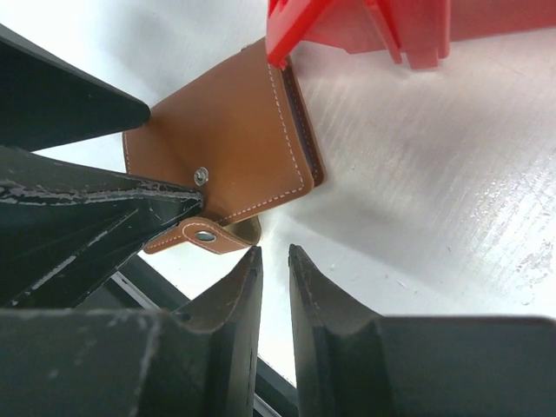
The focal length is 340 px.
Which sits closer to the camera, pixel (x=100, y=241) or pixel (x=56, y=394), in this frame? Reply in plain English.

Comparing how far pixel (x=100, y=241) and pixel (x=56, y=394) are from the camera, the nearer is pixel (x=56, y=394).

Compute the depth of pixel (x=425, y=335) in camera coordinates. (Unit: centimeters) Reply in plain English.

Relative to the camera, pixel (x=425, y=335) sits at a depth of 3.2 centimetres.

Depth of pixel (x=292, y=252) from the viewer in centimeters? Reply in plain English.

From where the picture was taken, pixel (x=292, y=252) is about 13.4 centimetres away.

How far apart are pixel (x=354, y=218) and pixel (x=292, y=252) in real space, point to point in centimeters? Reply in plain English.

Going straight from pixel (x=354, y=218) to pixel (x=292, y=252) covers 3.8 centimetres.

